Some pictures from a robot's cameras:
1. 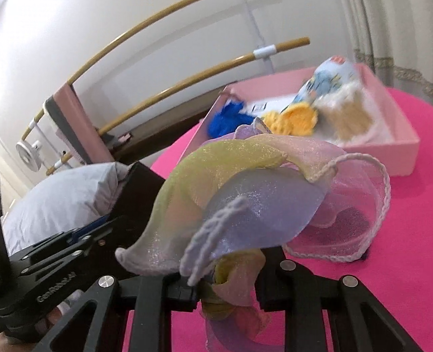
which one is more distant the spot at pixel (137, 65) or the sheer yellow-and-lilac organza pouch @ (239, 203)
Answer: spot at pixel (137, 65)
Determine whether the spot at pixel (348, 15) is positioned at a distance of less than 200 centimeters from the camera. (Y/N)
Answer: Y
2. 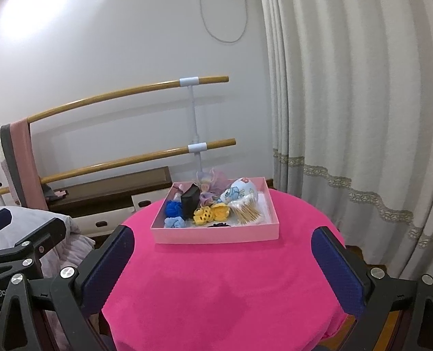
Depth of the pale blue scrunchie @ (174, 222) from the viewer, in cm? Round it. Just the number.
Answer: 51
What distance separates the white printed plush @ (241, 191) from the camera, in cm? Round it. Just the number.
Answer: 53
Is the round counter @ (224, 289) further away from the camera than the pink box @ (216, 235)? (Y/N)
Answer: N
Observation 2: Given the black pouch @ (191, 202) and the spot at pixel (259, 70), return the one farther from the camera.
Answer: spot at pixel (259, 70)
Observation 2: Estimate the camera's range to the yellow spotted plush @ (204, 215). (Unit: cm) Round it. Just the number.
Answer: 51
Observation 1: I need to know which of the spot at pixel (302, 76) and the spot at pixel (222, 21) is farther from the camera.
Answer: spot at pixel (222, 21)
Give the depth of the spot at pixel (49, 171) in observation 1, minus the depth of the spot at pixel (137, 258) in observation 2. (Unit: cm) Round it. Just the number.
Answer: 121
